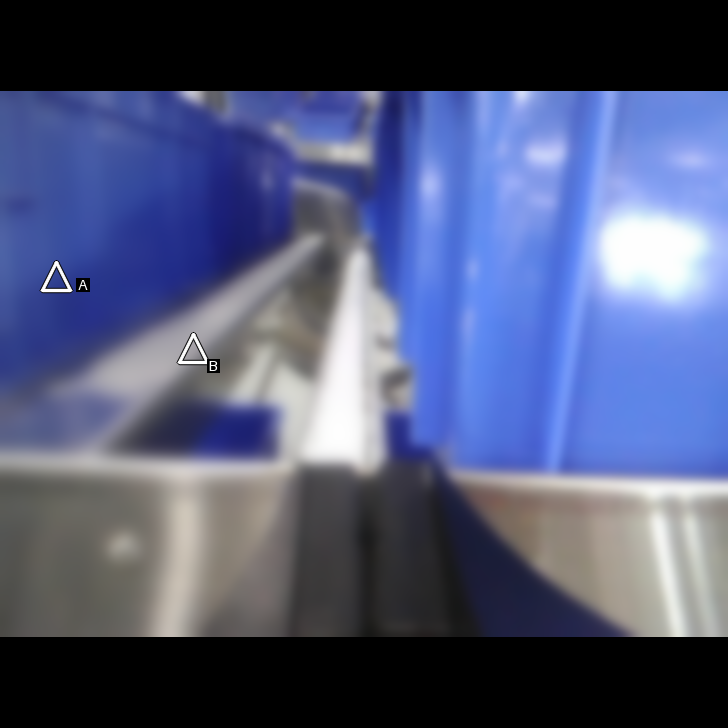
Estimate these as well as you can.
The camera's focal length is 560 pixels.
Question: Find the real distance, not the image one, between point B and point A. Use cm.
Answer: 10.0 cm

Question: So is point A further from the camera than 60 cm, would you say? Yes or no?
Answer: No

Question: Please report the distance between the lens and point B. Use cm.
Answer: 36.8 cm

